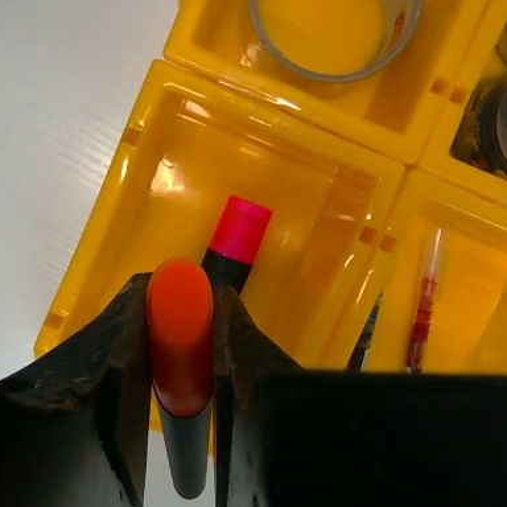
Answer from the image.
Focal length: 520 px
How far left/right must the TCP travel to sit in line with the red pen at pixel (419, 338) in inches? right 5.1
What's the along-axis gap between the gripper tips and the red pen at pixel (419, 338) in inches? 2.5
